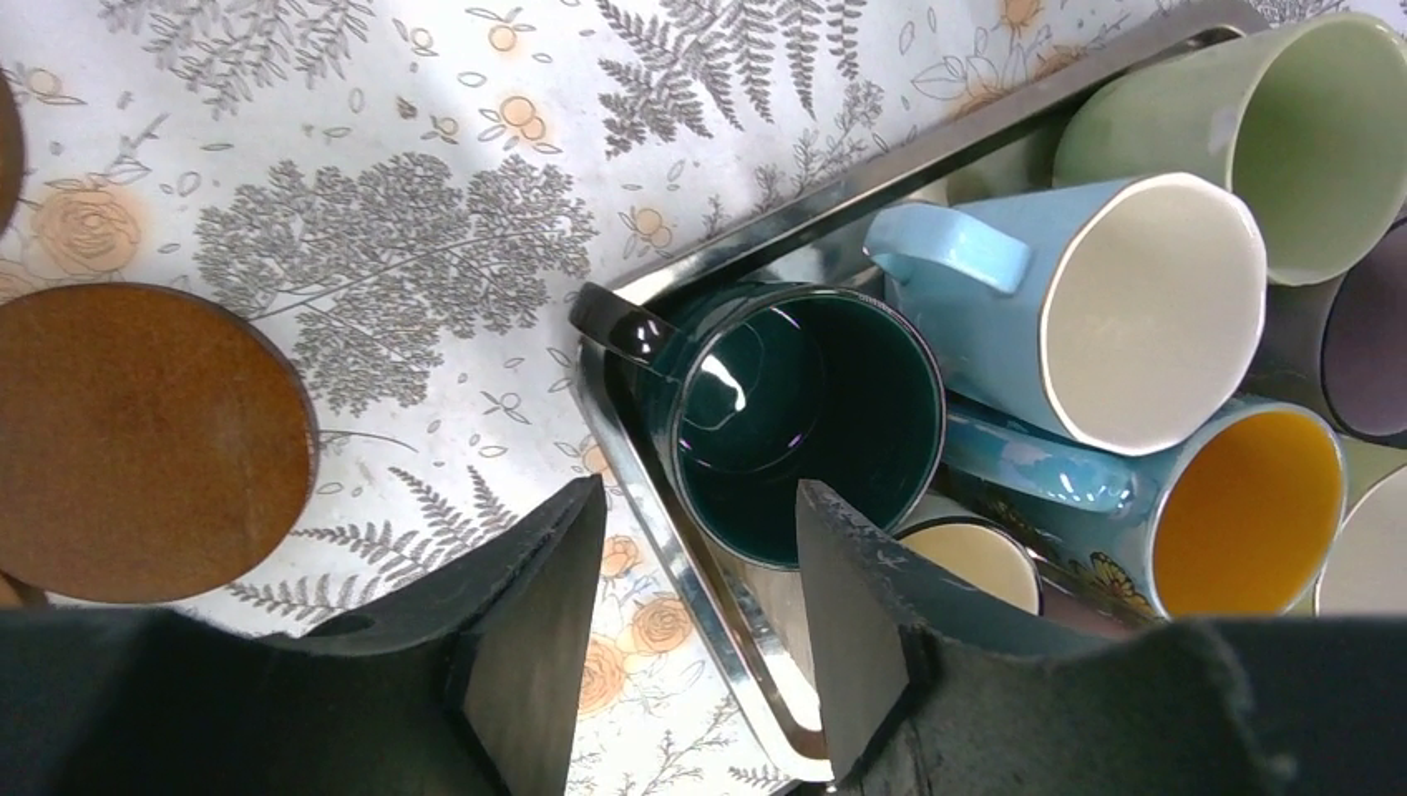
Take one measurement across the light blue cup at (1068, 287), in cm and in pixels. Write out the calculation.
Actual size ≈ 7.5 cm
Edge pixels: (1058, 189), (1086, 443)
Apparent size = √((1086 − 1058)² + (443 − 189)²) = 256 px
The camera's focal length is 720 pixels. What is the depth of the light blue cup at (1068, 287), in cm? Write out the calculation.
Distance from the camera = focal length × actual size / apparent size = 720 × 7.5 / 256 = 21.1 cm
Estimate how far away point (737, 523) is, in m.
0.238
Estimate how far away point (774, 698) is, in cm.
33.2
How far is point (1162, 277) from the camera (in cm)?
21.9
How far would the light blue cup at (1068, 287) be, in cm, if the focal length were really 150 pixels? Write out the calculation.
Distance from the camera = focal length × actual size / apparent size = 150 × 7.5 / 256 = 4.4 cm
